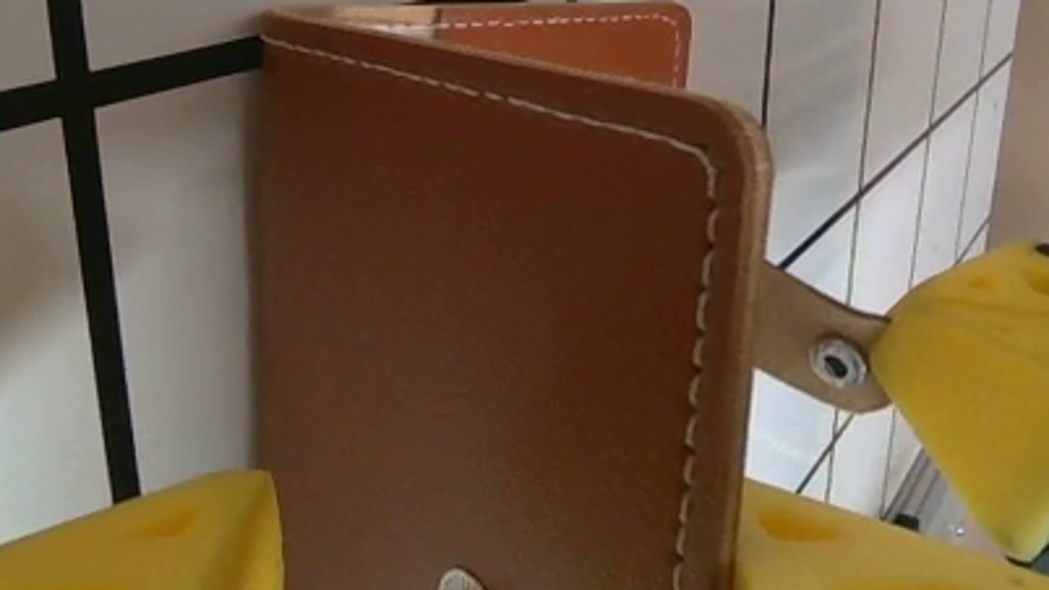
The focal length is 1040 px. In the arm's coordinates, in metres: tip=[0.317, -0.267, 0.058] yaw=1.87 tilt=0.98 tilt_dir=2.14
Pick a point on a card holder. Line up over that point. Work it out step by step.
Card holder: pixel (494, 296)
Going straight down, the gripper lands at: (477, 520)
Error right in the image ≈ 0.001 m
Error up in the image ≈ 0.022 m
Image right, in the arm's axes = (cos(yaw), sin(yaw)) = (cos(1.87), sin(1.87)) = (-0.295, 0.956)
Image up, in the arm's axes = (-sin(yaw), cos(yaw)) = (-0.956, -0.295)
Move = error right * image right + error up * image up = 0.001 * (-0.295, 0.956) + 0.022 * (-0.956, -0.295) = (-0.021, -0.006) m
Goal = tip + move = (0.317, -0.267) + (-0.021, -0.006) = (0.296, -0.273) m
Distance to move = sqrt((-0.021)^2 + (-0.006)^2) = 0.022 m
Lined up to begin with (within 0.02 m)? 0.022 >= 0.02, so no
